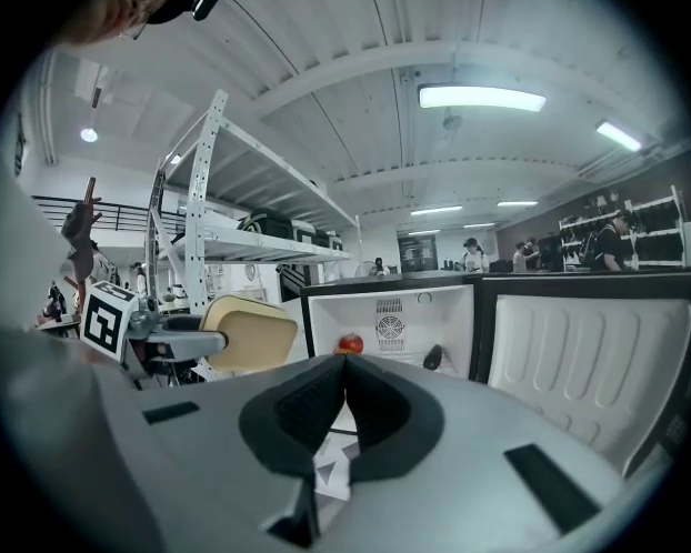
Query: Measure how far the point at column 297, row 156 and the round red fruit at pixel column 350, row 344 are from each other. Roughly is fine.
Result: Roughly 8 ft.
Query: Distance of the point at column 472, row 162 from the lens? Roughly is fine.
Result: Around 7 ft.
Query: The round red fruit at pixel column 350, row 344 and the point at column 386, row 182: which is further from the camera?
Result: The point at column 386, row 182 is deeper.
Query: distance from camera to the point at column 297, row 156? Roughly is fine.
Result: The point at column 297, row 156 sits about 6 ft away.
